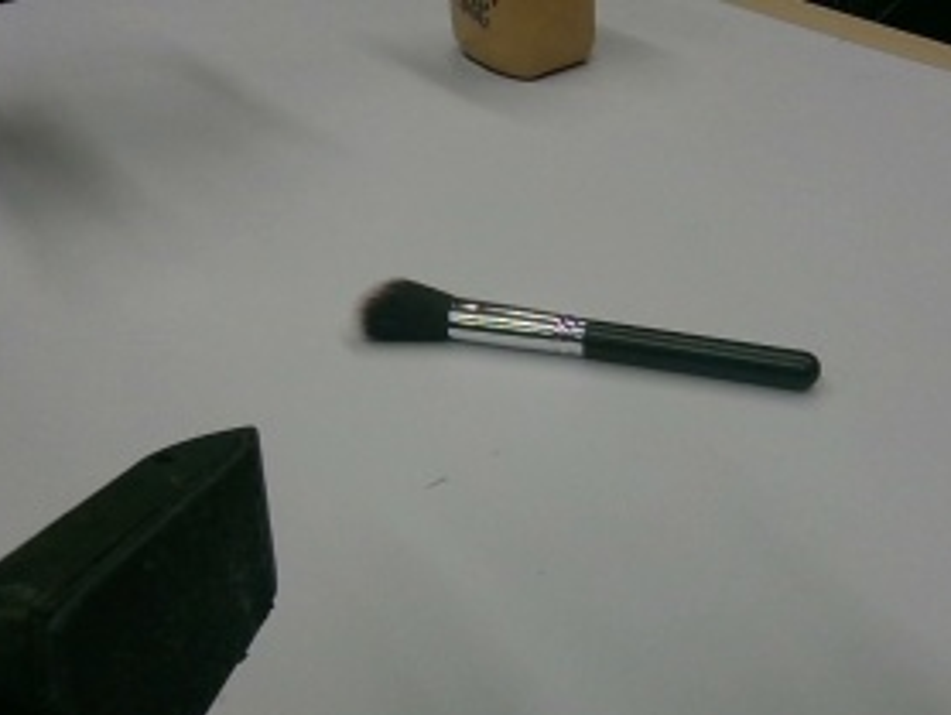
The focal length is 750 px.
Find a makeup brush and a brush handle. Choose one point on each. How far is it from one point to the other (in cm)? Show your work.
Makeup brush: at (415, 313), depth ≈ 24.6 cm
Brush handle: at (709, 357), depth ≈ 23.4 cm
Difference in the image plane ≈ 9.6 cm
Depth difference = 24.6 - 23.4 = 1.2 cm
Distance = √(difference in the image plane² + depth difference²) = √(9.6² + 1.2²) = 9.7 cm
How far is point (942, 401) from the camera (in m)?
0.228
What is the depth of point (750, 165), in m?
0.335
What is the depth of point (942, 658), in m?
0.170
